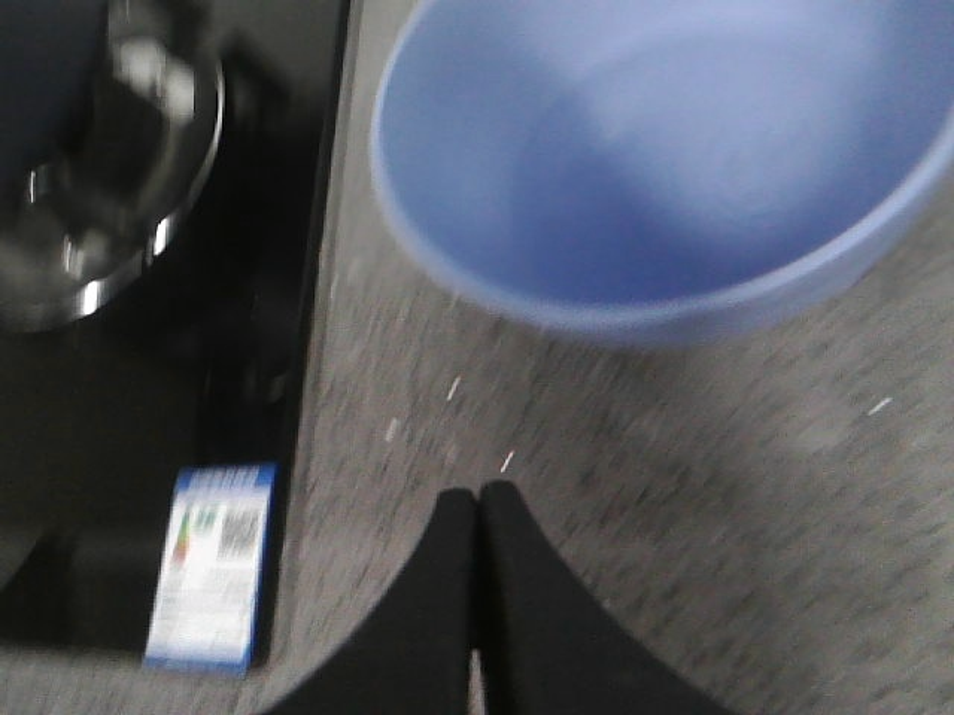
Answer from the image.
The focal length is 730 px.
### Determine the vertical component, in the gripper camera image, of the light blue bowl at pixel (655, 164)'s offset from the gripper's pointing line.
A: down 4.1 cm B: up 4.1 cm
B

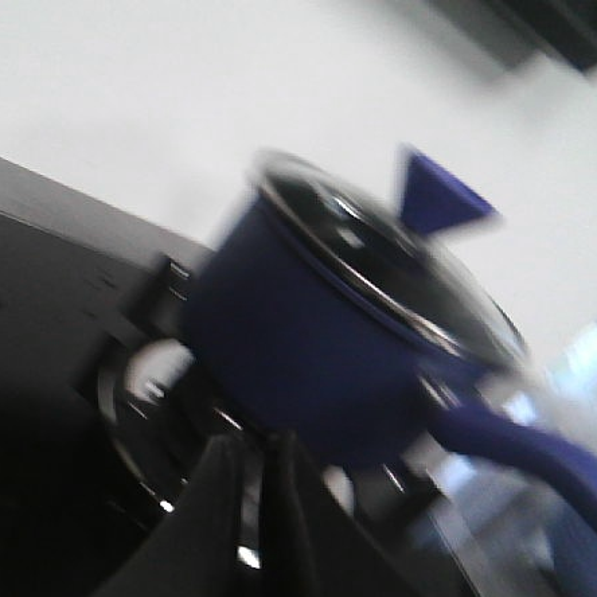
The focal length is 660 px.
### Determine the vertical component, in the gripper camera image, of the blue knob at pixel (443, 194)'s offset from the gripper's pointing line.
up 0.8 cm

